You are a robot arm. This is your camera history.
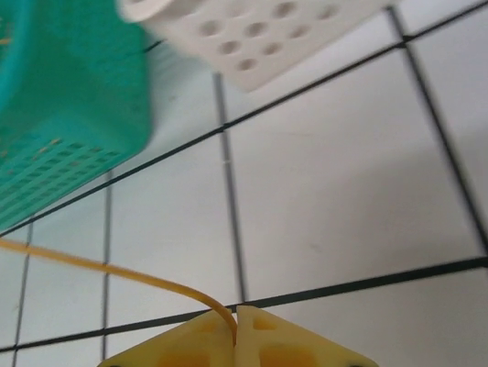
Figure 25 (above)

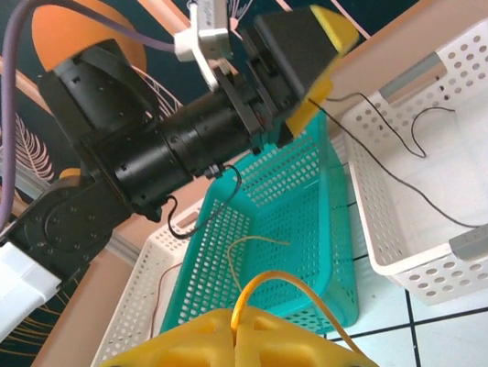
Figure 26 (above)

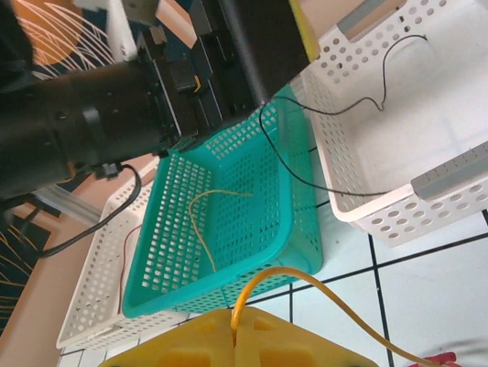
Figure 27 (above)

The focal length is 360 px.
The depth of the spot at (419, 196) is 26.7cm.
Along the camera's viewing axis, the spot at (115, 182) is 91.6cm out.
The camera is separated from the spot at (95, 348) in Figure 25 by 21.0cm.
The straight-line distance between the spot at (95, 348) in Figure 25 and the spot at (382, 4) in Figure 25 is 24.2cm.
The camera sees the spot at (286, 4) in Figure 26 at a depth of 57.0cm.
